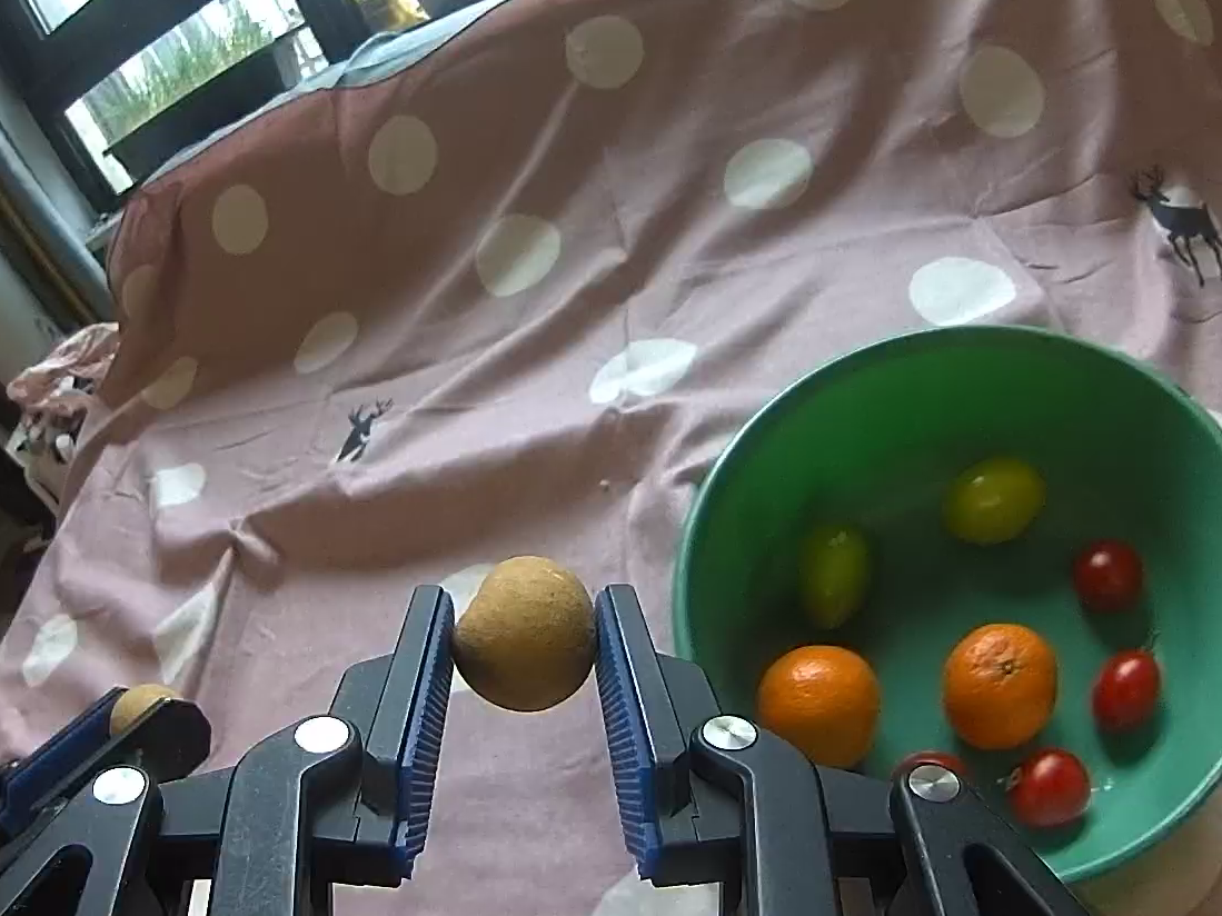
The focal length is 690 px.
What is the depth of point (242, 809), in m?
0.063
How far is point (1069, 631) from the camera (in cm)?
19.5
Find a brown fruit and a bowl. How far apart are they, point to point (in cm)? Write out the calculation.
Brown fruit: pixel (526, 631), depth ≈ 11.1 cm
Bowl: pixel (810, 446), depth ≈ 25.5 cm
Gap in the image plane ≈ 11.5 cm
Depth gap = 25.5 - 11.1 = 14.4 cm
Straight-line distance = √(gap in the image plane² + depth gap²) = √(11.5² + 14.4²) = 18.4 cm
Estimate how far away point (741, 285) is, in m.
0.425
